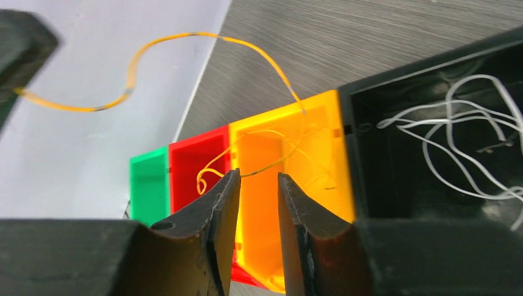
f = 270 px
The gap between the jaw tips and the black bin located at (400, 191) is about 6.1 in.
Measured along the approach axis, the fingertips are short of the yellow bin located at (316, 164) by 3.6 in.
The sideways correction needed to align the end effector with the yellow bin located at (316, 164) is 2.4 in right.
